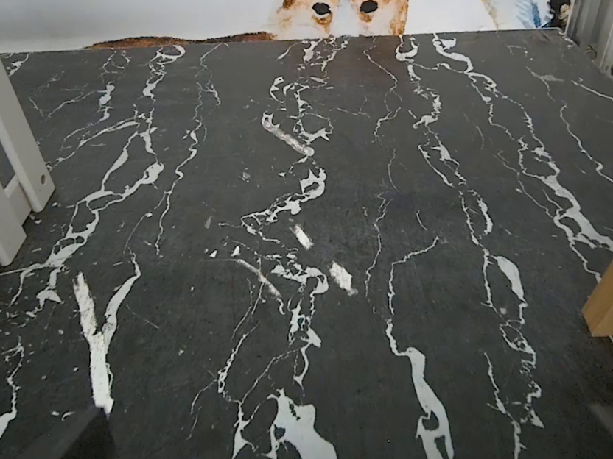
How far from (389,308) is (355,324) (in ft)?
0.061

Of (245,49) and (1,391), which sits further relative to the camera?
(245,49)

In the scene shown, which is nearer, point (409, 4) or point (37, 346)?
point (37, 346)

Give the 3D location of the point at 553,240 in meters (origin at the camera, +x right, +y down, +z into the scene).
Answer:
(0.136, 0.005, 0.266)

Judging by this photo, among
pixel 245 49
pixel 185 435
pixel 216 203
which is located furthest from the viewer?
pixel 245 49

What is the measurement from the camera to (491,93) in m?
0.369

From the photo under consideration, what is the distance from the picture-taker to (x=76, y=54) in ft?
1.499

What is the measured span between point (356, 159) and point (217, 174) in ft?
0.296

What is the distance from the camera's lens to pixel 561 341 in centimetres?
22.6

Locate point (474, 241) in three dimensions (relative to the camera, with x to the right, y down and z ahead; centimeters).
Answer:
(9.3, 0.5, 26.9)

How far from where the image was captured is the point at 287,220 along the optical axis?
0.957ft

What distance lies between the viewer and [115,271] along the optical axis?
0.275m

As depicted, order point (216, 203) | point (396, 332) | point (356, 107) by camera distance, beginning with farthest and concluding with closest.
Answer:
point (356, 107), point (216, 203), point (396, 332)

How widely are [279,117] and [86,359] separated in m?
0.196

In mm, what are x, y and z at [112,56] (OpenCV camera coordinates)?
(-176, -150, 449)

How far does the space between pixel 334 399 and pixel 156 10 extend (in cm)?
40.1

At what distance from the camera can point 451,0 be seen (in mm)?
459

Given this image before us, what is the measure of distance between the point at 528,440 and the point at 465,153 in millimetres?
174

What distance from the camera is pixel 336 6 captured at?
0.467m

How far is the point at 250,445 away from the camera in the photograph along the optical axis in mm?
210

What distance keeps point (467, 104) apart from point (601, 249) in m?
0.147

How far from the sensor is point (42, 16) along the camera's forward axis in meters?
0.480

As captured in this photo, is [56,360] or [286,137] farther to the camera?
[286,137]
